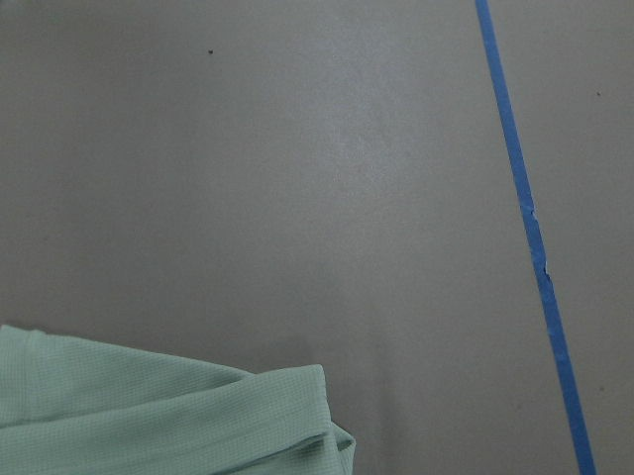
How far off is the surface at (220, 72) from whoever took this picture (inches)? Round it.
Maybe 13 inches.

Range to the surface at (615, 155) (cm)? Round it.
33 centimeters or so.

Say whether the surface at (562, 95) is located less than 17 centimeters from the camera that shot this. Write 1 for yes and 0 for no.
0

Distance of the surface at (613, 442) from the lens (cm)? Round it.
28 centimeters.

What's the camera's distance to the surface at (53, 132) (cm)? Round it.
The depth is 32 centimeters.

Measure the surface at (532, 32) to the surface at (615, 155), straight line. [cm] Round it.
About 12 centimeters apart.

